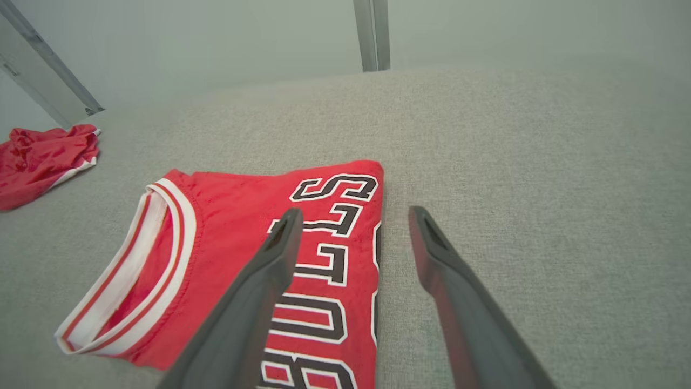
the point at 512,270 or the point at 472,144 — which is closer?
the point at 512,270

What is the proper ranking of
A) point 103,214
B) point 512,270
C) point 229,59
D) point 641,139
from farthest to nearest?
point 229,59 > point 103,214 > point 641,139 > point 512,270

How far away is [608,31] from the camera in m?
0.546

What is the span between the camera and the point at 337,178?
210mm

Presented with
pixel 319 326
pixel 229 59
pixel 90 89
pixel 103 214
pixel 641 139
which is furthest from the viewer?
pixel 90 89

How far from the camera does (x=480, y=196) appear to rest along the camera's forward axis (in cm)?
22.1

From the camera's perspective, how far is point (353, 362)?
0.505 ft

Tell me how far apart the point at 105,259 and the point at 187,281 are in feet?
0.439

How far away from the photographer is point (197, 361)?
0.054m

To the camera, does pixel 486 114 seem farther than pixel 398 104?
No

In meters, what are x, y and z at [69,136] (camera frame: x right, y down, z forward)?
(-0.447, -0.092, 0.412)

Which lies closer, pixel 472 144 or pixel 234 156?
pixel 472 144

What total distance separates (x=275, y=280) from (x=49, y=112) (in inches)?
47.61

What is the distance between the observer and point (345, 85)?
15.56 inches

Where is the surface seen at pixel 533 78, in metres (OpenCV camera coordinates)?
(0.240, -0.146, 0.331)

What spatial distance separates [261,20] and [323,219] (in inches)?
26.34

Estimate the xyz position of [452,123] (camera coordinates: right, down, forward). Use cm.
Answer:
(11.7, -7.6, 28.8)

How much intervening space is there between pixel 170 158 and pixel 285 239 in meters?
0.323

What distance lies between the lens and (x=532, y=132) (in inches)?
10.28

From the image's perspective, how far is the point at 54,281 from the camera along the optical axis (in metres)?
0.251

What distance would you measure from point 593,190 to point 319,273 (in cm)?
22.7

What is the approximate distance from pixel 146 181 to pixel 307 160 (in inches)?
7.92

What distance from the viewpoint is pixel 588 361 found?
0.479ft
